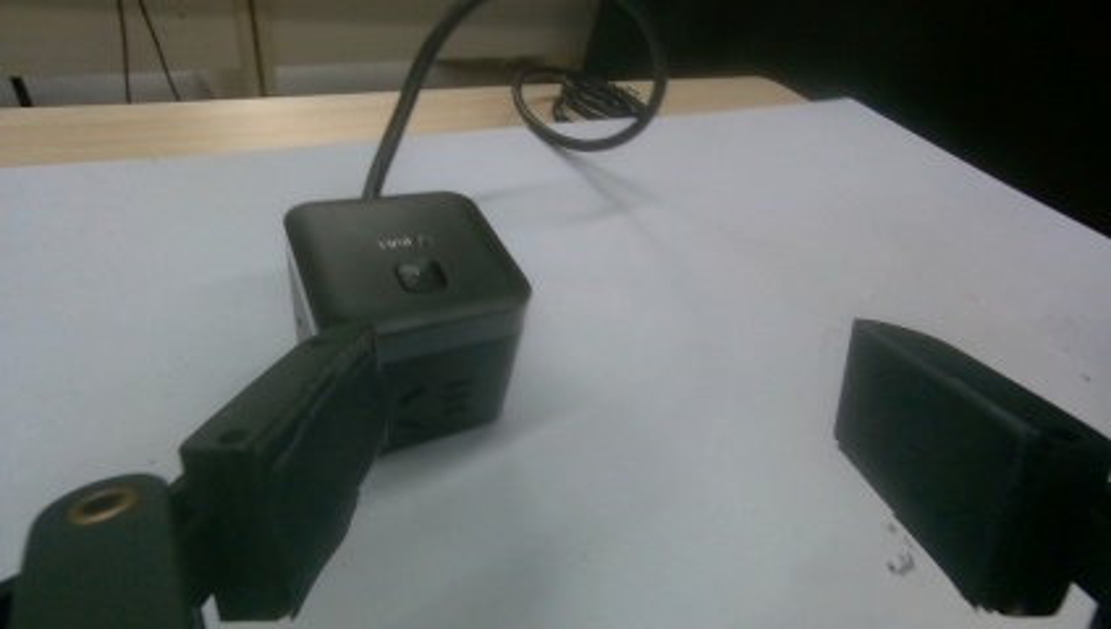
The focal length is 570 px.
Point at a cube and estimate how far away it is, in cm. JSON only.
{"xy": [407, 307], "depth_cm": 14.8}
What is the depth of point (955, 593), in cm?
18.8
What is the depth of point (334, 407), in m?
0.077
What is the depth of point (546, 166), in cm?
33.5
